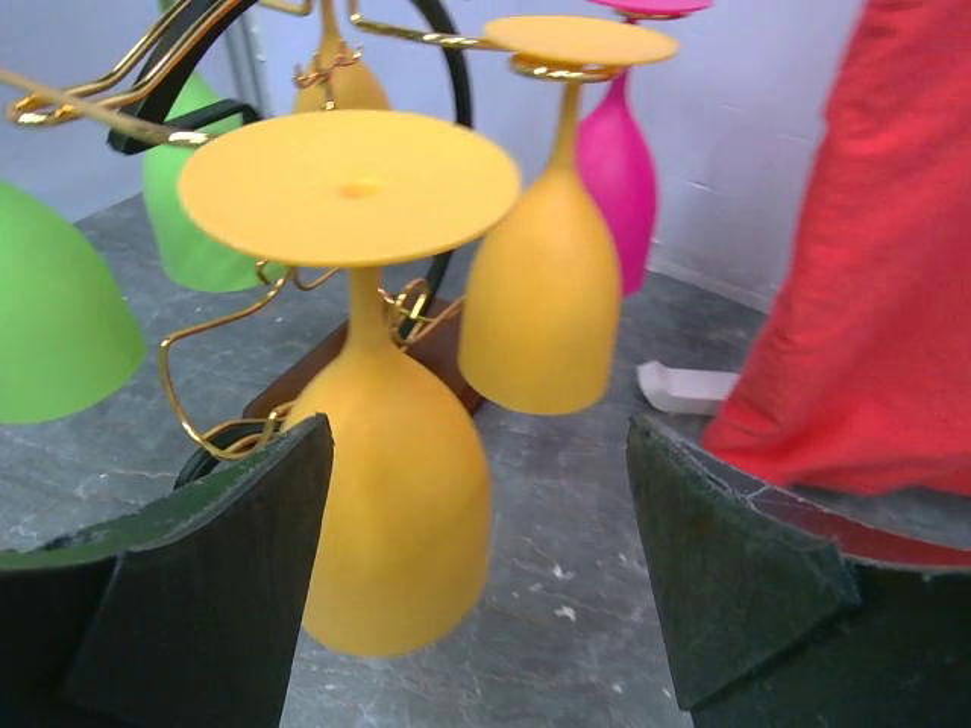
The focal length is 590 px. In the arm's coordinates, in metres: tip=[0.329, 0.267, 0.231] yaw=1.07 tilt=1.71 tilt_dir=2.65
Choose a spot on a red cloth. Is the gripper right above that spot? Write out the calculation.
Red cloth: at (851, 398)
Spot straight below the gripper: (466, 577)
Error right in the image ≈ 0.215 m
Error up in the image ≈ 0.129 m
Image right, in the arm's axes = (cos(yaw), sin(yaw)) = (cos(1.07), sin(1.07)) = (0.480, 0.877)
Image up, in the arm's axes = (-sin(yaw), cos(yaw)) = (-0.877, 0.480)
Move = error right · image right + error up · image up = 0.215 · (0.480, 0.877) + 0.129 · (-0.877, 0.480) = (-0.010, 0.250) m
Goal = tip + move = (0.329, 0.267) + (-0.010, 0.250) = (0.319, 0.517) m
Length of the move = √((-0.010)² + 0.250²) = 0.250 m
Lined up (within 0.02 m)? 0.250 ≥ 0.02, so no
